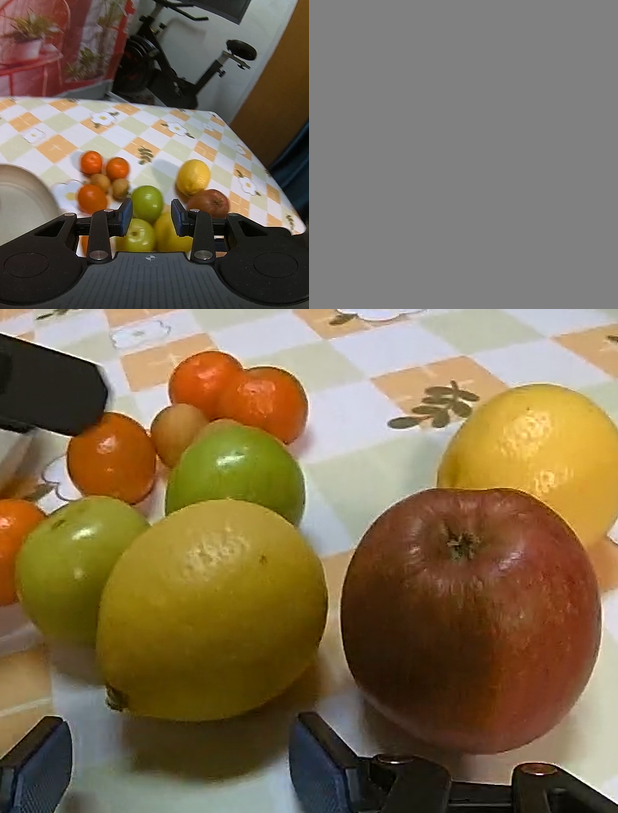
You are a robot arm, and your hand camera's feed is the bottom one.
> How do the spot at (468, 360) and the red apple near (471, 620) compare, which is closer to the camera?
The red apple near (471, 620)
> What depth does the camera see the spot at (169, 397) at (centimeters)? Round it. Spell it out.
Thirty centimetres
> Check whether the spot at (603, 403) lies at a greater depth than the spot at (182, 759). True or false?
True
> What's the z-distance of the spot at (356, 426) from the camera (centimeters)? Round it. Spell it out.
Twenty-eight centimetres
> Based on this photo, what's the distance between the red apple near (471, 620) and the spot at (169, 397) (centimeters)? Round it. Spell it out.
Twenty-one centimetres
